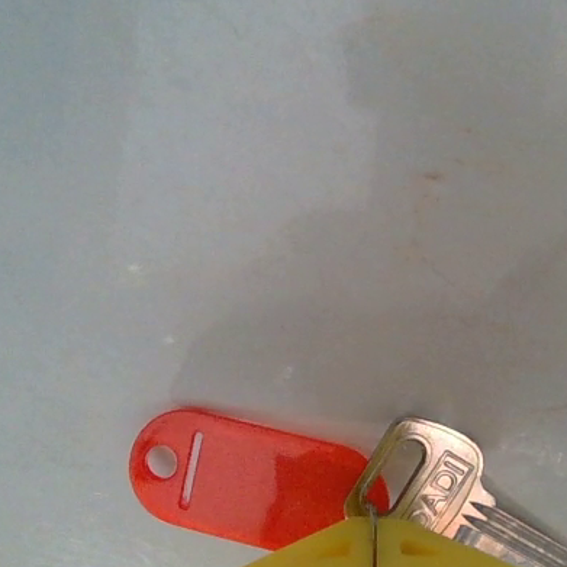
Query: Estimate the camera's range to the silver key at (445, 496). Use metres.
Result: The silver key at (445, 496) sits about 0.103 metres away.
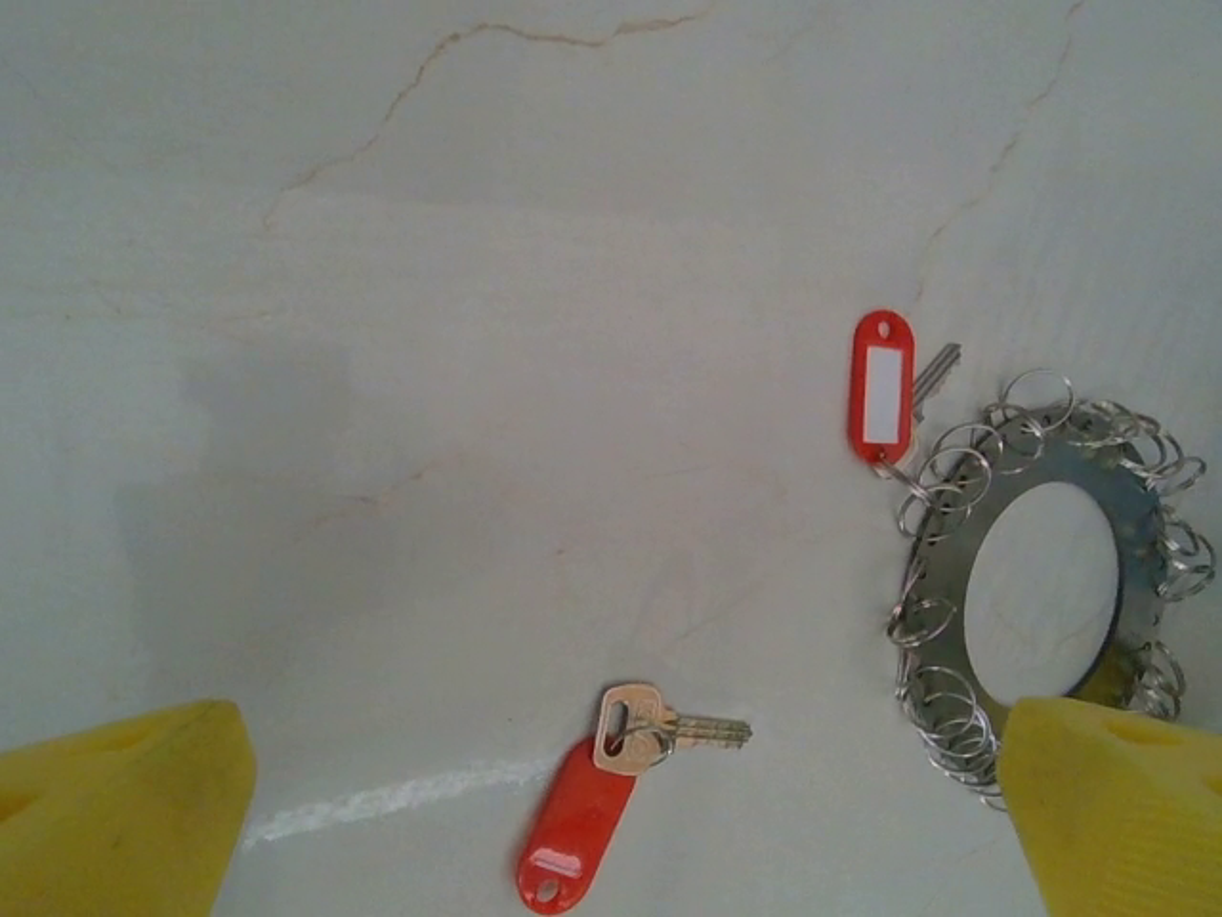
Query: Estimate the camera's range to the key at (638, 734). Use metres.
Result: The key at (638, 734) sits about 0.207 metres away.
